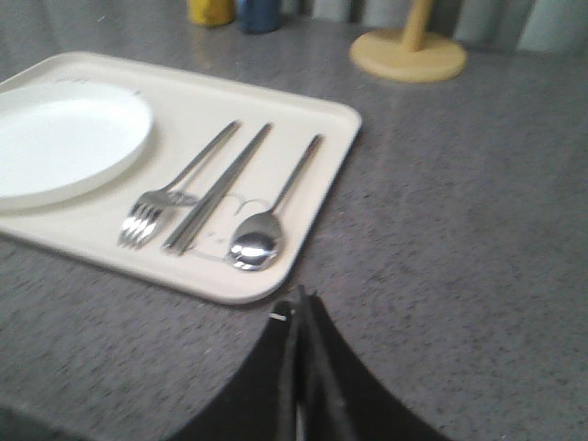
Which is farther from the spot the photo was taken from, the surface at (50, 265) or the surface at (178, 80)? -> the surface at (178, 80)
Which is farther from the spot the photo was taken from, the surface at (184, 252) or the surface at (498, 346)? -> the surface at (184, 252)
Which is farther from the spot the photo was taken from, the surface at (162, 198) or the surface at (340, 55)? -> the surface at (340, 55)
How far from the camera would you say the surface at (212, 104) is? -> about 49.0 cm
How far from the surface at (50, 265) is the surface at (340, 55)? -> about 44.6 cm
